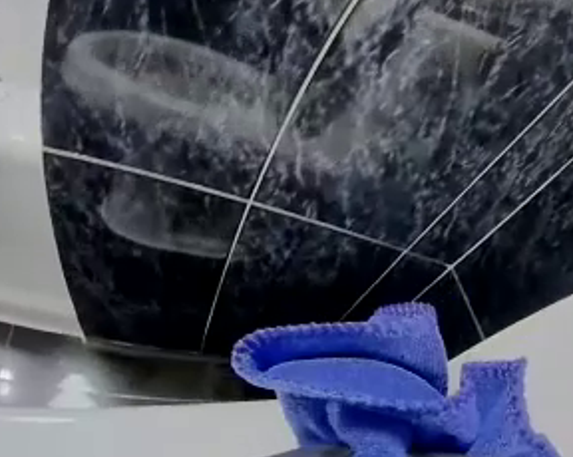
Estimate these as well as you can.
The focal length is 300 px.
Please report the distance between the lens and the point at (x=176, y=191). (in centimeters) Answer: 34.3 cm
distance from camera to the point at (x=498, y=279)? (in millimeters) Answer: 354 mm
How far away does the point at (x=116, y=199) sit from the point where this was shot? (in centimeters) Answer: 34.5 cm
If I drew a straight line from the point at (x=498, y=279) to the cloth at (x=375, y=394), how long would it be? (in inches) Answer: 15.1 in
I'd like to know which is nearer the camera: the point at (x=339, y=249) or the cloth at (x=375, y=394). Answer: the cloth at (x=375, y=394)
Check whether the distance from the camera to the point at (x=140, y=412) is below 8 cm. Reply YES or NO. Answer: NO
